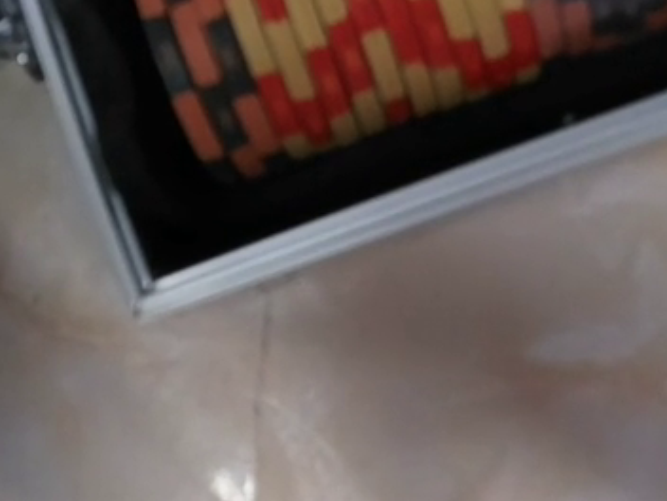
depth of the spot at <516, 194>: 6.0 inches.
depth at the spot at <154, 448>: 6.6 inches.
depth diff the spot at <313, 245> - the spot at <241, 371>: -1.4 inches.
